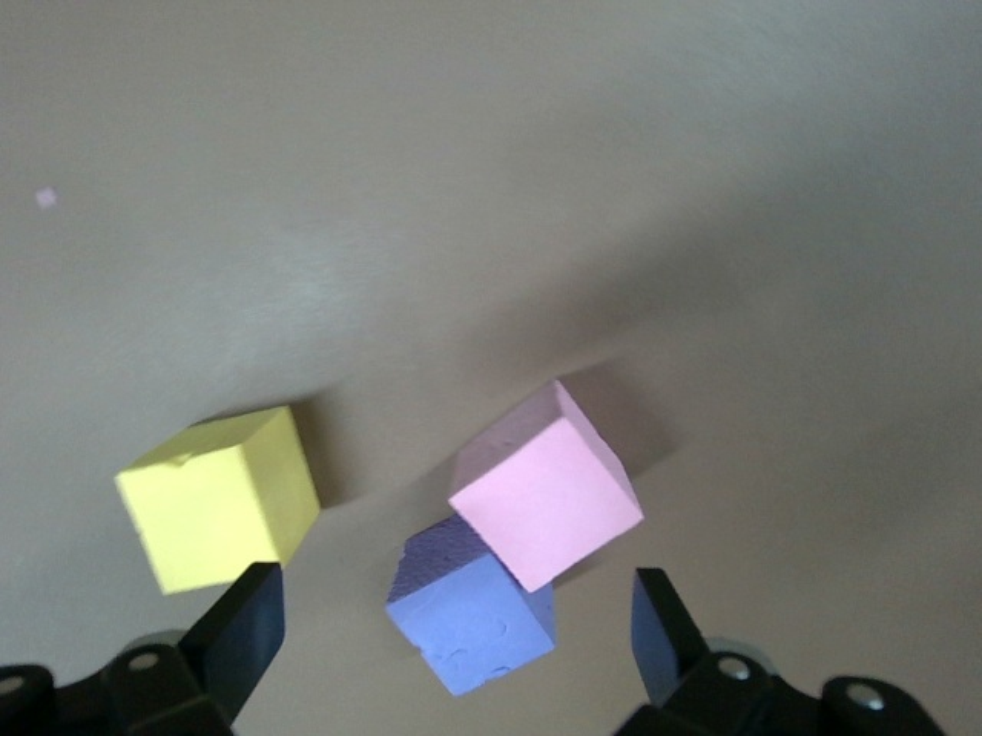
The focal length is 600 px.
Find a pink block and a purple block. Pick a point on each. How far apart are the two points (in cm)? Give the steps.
Pink block: at (545, 485), depth ≈ 25.9 cm
Purple block: at (473, 606), depth ≈ 27.8 cm
Offset across the image ≈ 6.9 cm
Depth offset = 27.8 − 25.9 = 1.9 cm
Total distance = √(offset across the image² + depth offset²) = √(6.9² + 1.9²) = 7.2 cm
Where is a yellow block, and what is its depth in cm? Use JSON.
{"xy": [220, 497], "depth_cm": 26.1}
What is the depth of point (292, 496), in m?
0.297
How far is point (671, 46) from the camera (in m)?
0.263
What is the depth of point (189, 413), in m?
0.312
